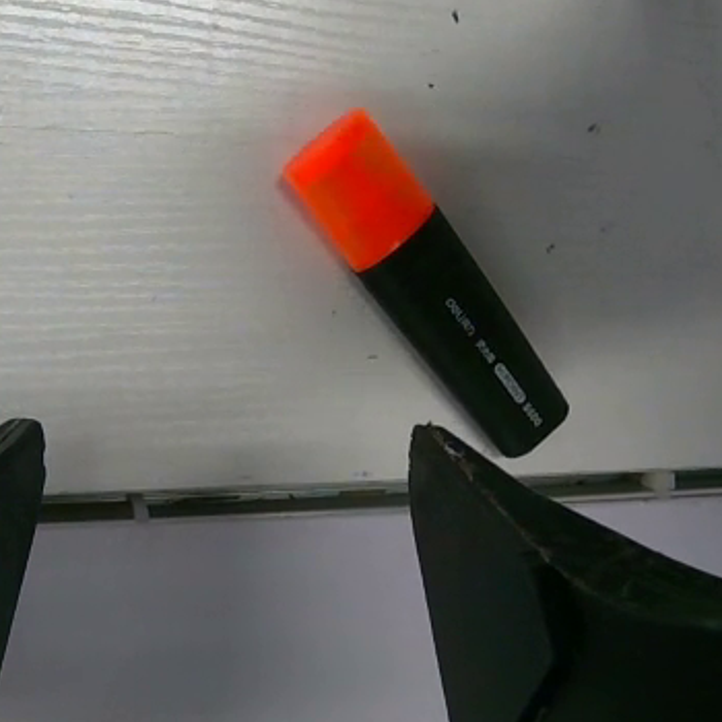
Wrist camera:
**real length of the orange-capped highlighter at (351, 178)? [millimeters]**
104

